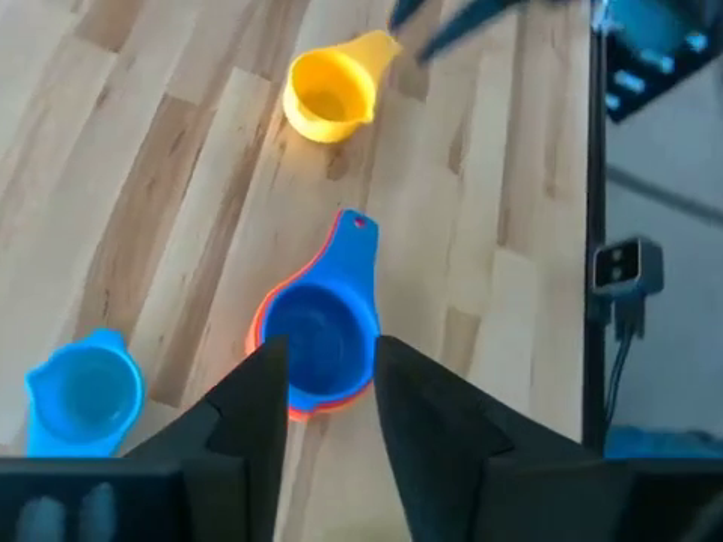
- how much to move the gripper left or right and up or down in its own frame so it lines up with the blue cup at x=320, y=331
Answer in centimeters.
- Right: 0.7 centimeters / down: 8.9 centimeters
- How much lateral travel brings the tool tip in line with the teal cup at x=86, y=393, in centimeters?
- Left: 14.0 centimeters
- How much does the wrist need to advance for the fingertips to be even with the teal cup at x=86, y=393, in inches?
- 6.5 inches
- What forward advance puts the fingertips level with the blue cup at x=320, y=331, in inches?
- 7.6 inches
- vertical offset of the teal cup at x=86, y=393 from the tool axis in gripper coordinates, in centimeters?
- Down: 11.9 centimeters
